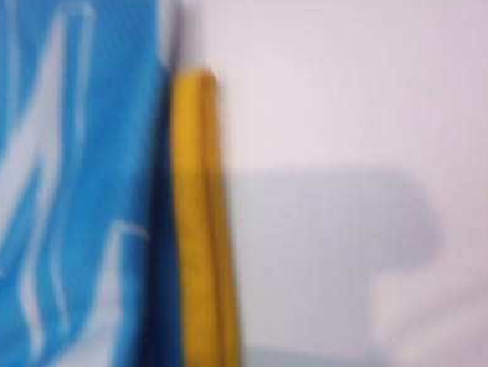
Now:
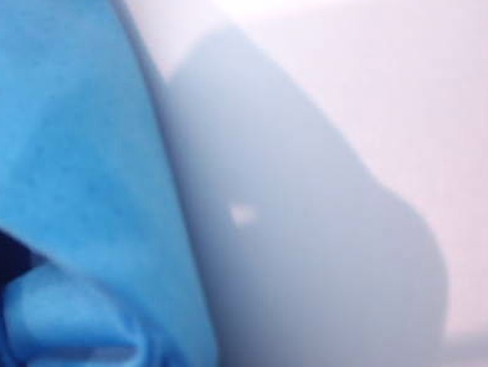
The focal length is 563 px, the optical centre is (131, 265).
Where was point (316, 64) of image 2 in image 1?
out of view
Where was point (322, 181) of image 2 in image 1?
out of view
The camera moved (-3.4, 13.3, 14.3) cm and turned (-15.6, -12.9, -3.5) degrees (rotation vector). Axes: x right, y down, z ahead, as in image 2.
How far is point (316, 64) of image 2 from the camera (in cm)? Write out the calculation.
In image 1: out of view, so can't triangulate
Estimated depth ≈ 7.5 cm
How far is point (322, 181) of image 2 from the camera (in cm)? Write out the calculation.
In image 1: out of view, so can't triangulate
Estimated depth ≈ 7.6 cm
